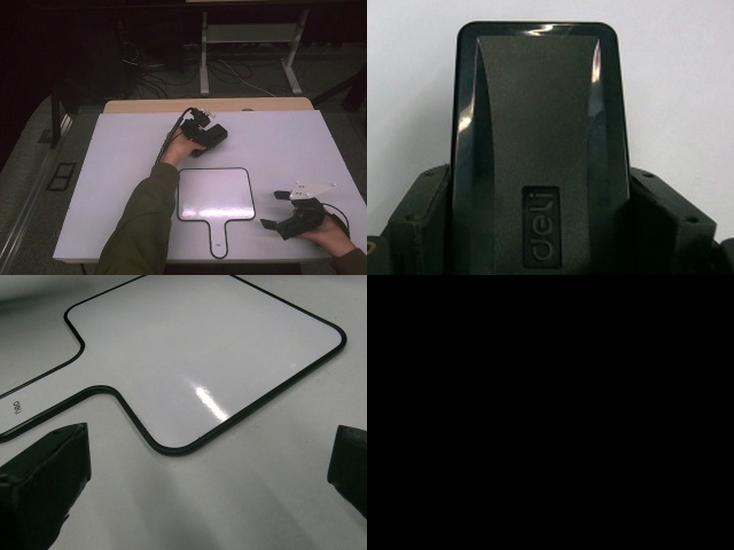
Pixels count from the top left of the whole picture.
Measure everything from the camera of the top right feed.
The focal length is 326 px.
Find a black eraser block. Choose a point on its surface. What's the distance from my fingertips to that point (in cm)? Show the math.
Where the fingertips would meet: at (533, 190), depth: about 11.4 cm
Black eraser block: at (541, 192), depth: about 7.9 cm
Forward = object depth - fingertip depth = 7.9 - 11.4 = -3.5 cm
Right of the fingertips: about -0.1 cm
Down from the fingertips: about -0.2 cm
Straight-line distance = sqrt(forward^2 + right^2 + down^2) = sqrt((-3.5)^2 + (-0.1)^2 + (-0.2)^2) = 3.5 cm
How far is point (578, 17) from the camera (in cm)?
17.3
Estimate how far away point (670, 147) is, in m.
0.149
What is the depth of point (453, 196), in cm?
7.9
